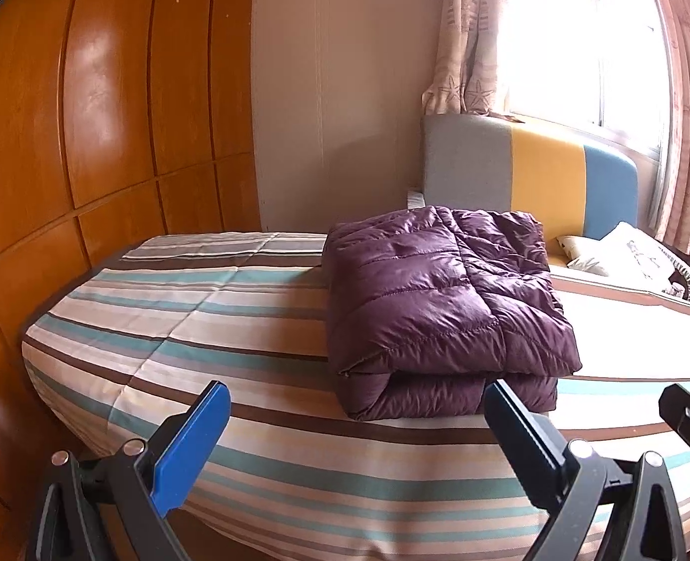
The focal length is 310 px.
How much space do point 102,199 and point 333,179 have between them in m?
1.10

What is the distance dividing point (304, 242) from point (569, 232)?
1111mm

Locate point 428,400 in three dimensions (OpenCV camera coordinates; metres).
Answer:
(0.065, 0.094, 0.223)

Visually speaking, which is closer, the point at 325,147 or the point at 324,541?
the point at 324,541

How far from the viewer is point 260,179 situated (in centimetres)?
163.0

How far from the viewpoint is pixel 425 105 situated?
1157mm

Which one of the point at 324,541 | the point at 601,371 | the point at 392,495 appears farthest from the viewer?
the point at 601,371

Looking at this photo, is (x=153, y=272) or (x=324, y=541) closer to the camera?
(x=324, y=541)

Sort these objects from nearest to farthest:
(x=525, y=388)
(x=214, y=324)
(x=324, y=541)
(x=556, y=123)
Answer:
(x=324, y=541) < (x=525, y=388) < (x=214, y=324) < (x=556, y=123)

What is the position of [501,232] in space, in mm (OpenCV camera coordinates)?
(170, -54, 302)

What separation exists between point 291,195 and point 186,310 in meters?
1.31

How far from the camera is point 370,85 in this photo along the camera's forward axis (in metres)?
1.25

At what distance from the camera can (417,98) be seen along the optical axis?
3.999 feet

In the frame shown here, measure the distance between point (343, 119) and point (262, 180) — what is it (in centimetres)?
57.1

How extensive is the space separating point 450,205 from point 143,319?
1081mm

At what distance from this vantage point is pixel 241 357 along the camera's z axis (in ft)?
1.07

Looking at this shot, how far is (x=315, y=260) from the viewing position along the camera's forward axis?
1.810 ft

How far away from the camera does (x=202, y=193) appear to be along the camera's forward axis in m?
1.21

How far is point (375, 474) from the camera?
19.6cm

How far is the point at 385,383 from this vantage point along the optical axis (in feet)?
0.73

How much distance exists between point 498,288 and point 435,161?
3.326ft

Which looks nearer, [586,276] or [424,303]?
[424,303]

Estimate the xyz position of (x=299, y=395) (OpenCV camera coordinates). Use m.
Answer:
(-0.043, 0.109, 0.275)
